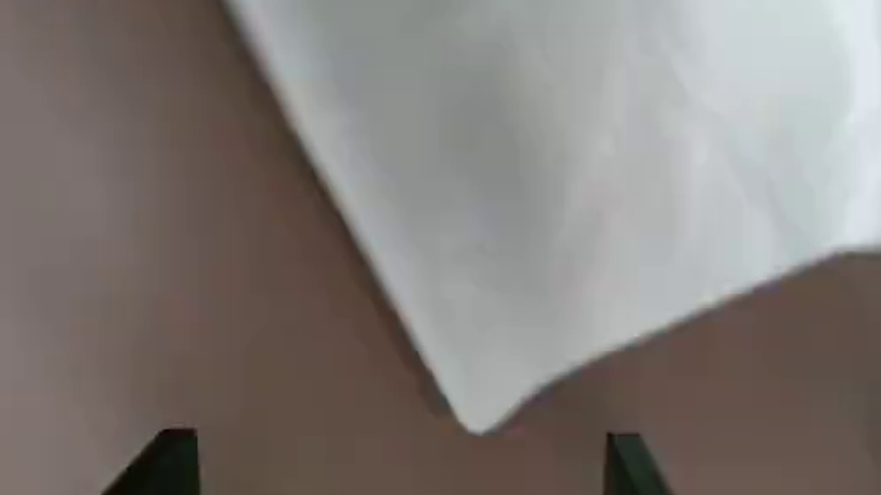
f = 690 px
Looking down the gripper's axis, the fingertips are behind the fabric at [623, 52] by 23.7 centimeters.
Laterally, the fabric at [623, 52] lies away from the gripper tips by 10.3 centimeters to the right.
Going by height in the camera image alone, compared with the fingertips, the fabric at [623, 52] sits higher.
